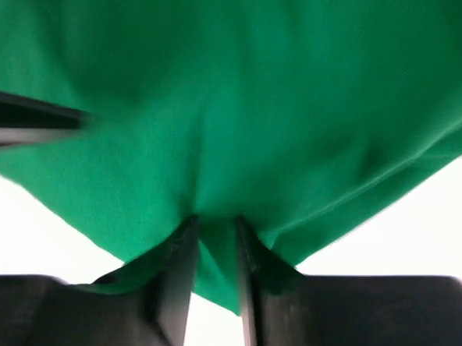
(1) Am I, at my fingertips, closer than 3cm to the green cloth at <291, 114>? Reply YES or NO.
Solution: NO
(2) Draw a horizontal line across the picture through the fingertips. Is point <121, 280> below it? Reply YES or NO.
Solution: YES
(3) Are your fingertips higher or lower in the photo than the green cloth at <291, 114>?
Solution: lower
